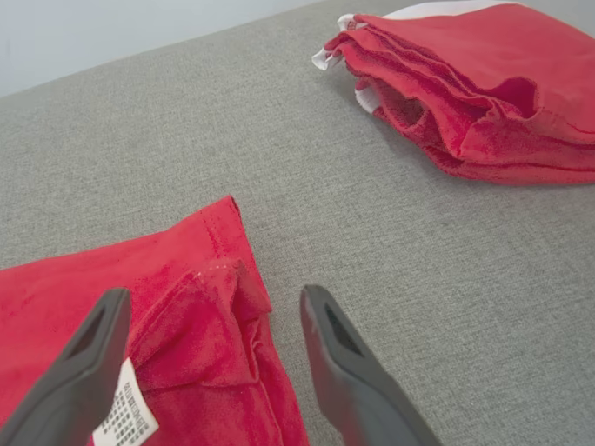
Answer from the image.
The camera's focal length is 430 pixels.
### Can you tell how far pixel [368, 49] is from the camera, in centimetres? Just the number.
25.2

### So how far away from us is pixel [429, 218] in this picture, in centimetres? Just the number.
21.5

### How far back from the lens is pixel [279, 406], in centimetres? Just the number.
15.2

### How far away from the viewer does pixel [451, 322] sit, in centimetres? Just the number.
17.9

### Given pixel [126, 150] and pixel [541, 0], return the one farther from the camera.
pixel [541, 0]

